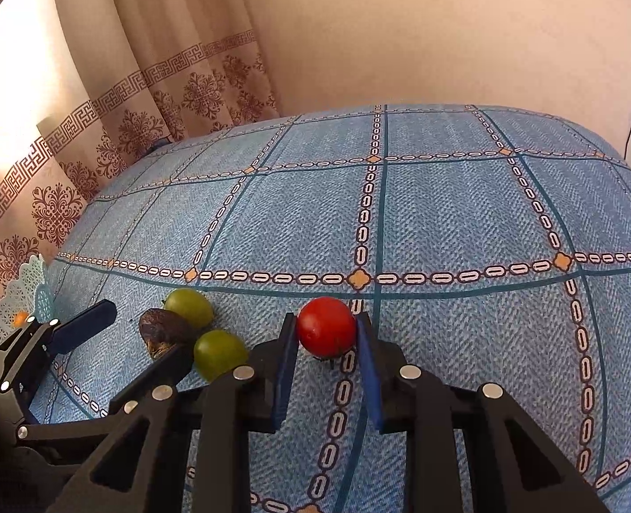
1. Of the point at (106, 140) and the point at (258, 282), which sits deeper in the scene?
The point at (106, 140).
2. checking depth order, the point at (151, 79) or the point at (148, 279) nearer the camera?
The point at (148, 279).
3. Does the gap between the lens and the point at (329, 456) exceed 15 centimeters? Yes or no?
No.
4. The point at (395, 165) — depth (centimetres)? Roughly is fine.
22 centimeters.
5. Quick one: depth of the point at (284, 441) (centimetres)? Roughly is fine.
11 centimeters.
